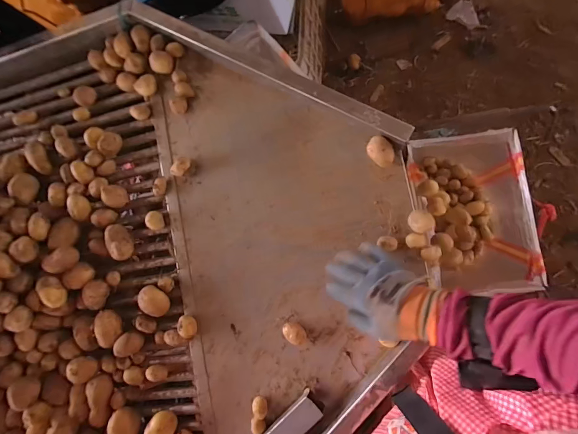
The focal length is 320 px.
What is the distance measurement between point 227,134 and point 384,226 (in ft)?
1.069

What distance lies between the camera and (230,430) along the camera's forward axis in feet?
1.935

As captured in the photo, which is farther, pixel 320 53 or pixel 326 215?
pixel 320 53

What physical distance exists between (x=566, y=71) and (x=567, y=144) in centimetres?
22.9

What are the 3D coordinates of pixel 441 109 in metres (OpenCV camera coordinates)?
(0.537, -0.378, 1.132)

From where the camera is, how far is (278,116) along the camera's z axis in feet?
1.853

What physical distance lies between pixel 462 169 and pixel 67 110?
937 mm

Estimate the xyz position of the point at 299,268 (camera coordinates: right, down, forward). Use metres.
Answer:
(0.018, 0.091, 0.563)

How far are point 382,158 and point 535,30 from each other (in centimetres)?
99.0

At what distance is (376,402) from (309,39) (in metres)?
1.040

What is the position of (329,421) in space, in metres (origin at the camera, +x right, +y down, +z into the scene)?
(0.067, 0.337, 0.530)

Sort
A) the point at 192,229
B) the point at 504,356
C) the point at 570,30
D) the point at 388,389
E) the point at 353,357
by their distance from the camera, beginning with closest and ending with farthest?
the point at 504,356, the point at 388,389, the point at 353,357, the point at 192,229, the point at 570,30

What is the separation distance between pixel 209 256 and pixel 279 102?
0.306 metres

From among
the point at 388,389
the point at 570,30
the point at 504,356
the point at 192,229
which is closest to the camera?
the point at 504,356

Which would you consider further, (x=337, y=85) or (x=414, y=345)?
(x=337, y=85)

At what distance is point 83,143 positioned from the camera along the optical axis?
64.1cm

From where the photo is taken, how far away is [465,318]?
1.189ft

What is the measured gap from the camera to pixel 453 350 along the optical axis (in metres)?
0.366

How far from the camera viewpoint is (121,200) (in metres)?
0.623

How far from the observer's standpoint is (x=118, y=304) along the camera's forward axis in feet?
2.068

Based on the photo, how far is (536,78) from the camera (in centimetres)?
105.0

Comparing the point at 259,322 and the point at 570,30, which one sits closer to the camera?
the point at 259,322

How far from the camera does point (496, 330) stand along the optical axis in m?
0.340
